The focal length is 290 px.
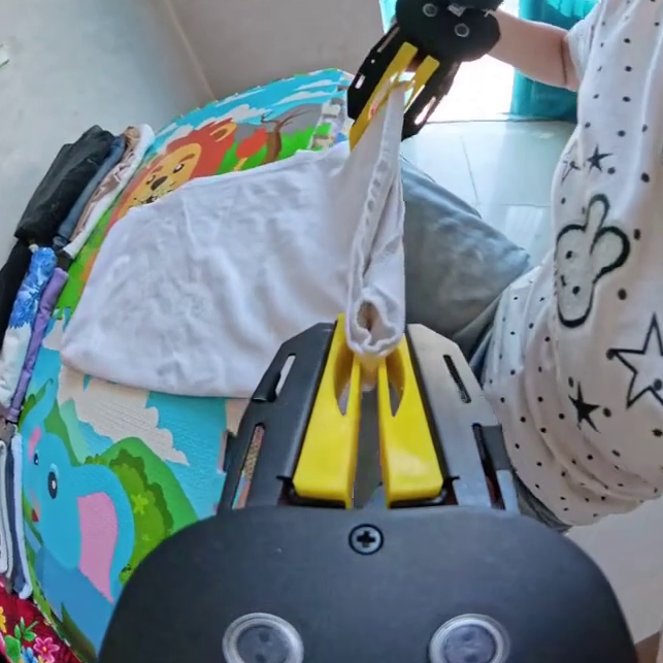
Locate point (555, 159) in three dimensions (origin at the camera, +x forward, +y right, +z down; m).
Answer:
(0.990, 1.088, -0.852)

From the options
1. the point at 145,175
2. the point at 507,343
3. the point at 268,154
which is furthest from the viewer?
the point at 145,175

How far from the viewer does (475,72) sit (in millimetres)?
1099

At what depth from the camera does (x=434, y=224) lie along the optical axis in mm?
385

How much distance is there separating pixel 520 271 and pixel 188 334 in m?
0.48

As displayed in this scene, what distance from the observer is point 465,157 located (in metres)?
1.16

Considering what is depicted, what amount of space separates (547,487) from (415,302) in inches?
12.99

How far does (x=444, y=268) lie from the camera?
15.83 inches

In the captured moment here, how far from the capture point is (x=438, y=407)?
0.08m

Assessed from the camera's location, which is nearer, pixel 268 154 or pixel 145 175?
pixel 268 154

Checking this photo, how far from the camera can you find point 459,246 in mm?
385

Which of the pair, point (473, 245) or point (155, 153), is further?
point (155, 153)

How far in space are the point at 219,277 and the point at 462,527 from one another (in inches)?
13.08

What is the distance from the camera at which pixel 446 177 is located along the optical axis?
1.15 metres

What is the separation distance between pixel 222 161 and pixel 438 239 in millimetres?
414

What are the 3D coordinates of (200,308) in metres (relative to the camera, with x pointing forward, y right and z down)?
(0.319, -0.151, -0.024)

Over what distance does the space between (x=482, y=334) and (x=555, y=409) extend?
21.1 centimetres

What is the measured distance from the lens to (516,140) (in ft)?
3.63

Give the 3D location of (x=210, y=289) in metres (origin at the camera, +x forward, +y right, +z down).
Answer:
(0.322, -0.141, -0.047)

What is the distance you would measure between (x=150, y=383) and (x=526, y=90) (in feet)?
6.41

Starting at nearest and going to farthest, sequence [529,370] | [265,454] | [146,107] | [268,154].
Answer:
[265,454] < [529,370] < [268,154] < [146,107]

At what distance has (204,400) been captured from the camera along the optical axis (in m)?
0.29
